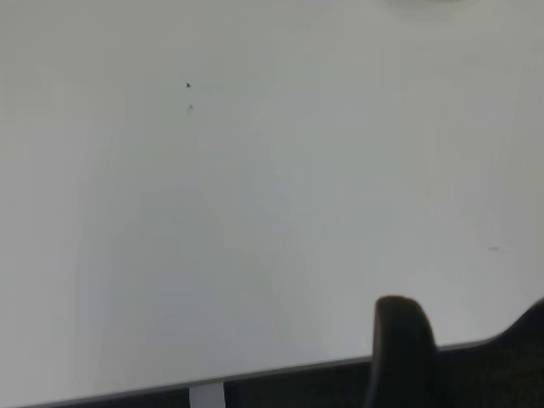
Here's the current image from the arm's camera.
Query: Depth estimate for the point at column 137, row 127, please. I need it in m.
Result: 0.546 m
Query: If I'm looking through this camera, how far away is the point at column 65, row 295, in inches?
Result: 19.3 in
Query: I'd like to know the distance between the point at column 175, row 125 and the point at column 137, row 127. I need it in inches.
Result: 1.2 in
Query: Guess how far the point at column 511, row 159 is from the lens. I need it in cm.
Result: 51.4 cm
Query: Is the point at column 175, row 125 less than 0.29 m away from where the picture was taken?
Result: no
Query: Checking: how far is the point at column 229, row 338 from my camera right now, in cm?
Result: 47.0 cm
